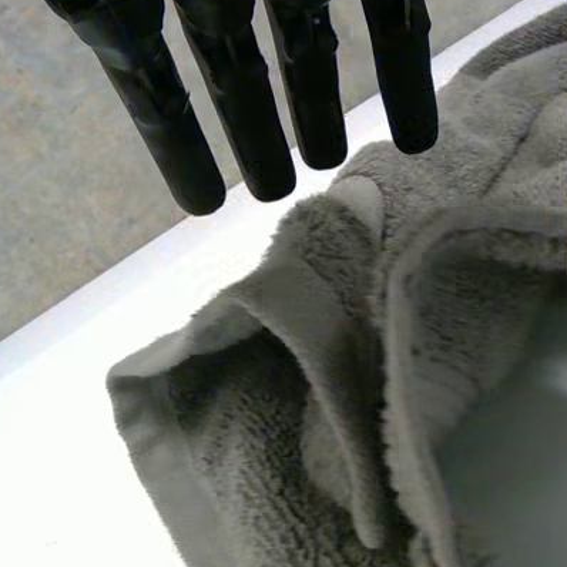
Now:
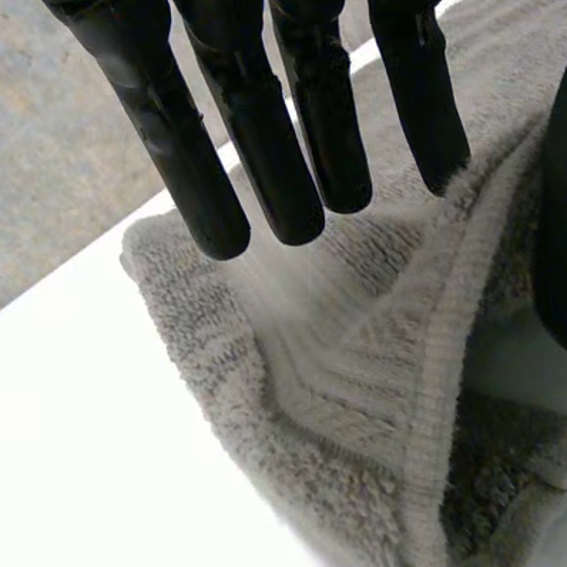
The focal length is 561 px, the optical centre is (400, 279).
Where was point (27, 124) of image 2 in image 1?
[32, 171]
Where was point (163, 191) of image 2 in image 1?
[157, 237]
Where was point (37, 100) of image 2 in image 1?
[44, 148]
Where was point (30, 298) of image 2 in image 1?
[21, 337]
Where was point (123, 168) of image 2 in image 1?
[120, 214]
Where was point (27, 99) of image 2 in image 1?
[34, 147]
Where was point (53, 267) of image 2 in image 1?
[46, 306]
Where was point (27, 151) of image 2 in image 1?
[30, 196]
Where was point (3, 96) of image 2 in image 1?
[11, 144]
